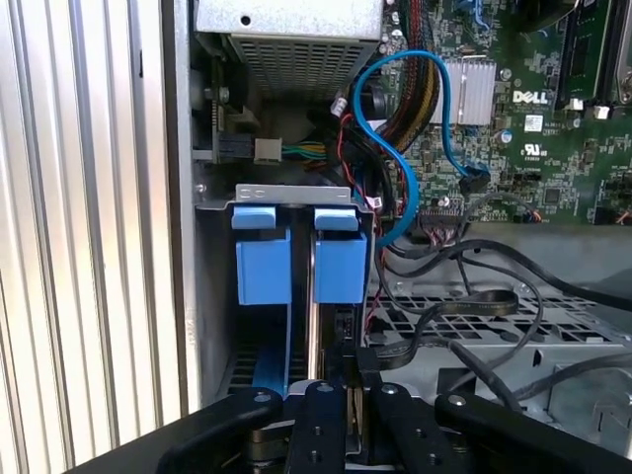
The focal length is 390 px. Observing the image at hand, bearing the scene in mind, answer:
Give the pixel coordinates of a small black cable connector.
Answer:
[347, 357]

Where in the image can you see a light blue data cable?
[360, 114]

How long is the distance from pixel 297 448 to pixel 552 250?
30.9 centimetres

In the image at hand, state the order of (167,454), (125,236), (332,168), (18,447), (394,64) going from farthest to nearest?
(18,447)
(125,236)
(394,64)
(332,168)
(167,454)

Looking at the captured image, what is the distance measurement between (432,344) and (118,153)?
0.851 feet

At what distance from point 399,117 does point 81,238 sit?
0.840ft

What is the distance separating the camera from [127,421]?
34.1 cm

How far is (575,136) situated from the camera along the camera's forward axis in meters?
0.29

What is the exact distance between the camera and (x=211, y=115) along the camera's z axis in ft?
0.52

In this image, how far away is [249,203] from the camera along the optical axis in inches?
5.93

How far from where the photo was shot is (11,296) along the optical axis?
31.1 centimetres

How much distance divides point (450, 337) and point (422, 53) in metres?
0.16

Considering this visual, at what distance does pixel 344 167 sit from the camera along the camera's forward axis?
0.23m

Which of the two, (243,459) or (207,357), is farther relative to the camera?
(207,357)

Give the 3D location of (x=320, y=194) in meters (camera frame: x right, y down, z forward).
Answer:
(0.001, -0.018, 0.151)

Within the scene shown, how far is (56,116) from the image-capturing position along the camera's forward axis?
0.28m

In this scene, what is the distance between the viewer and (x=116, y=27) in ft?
0.90

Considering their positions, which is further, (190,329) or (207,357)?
(207,357)

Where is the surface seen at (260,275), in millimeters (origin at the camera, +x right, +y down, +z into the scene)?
(-23, 13, 155)
